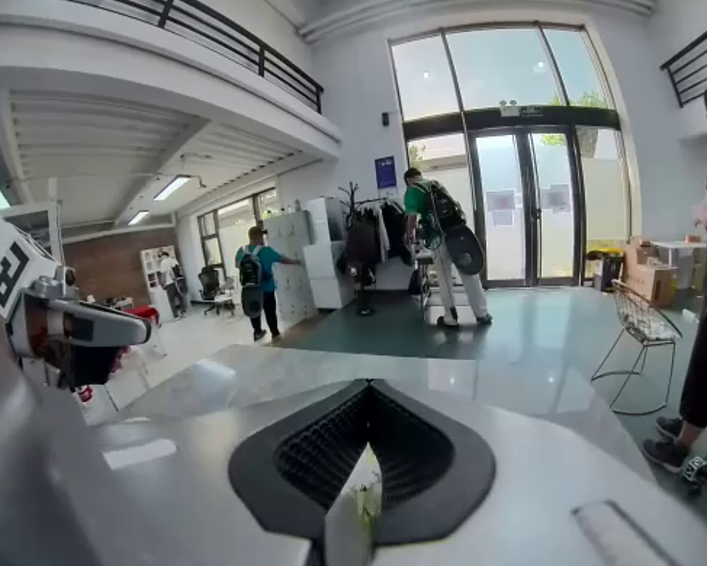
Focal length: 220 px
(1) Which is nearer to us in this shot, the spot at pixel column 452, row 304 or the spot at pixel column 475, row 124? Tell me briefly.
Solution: The spot at pixel column 452, row 304.
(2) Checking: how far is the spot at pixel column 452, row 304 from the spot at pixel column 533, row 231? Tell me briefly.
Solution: About 1.88 m, straight-line.
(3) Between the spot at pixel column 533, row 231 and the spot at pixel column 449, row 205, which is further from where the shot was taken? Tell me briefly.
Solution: Probably the spot at pixel column 533, row 231.
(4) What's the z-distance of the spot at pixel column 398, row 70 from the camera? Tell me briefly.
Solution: Approximately 2.63 m.
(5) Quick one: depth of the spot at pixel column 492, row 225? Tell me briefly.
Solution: Looks like 2.79 m.
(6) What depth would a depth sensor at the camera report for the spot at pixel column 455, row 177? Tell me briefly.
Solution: About 2.85 m from the camera.
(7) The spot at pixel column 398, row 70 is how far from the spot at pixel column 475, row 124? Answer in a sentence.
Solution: The distance is about 1.58 m.
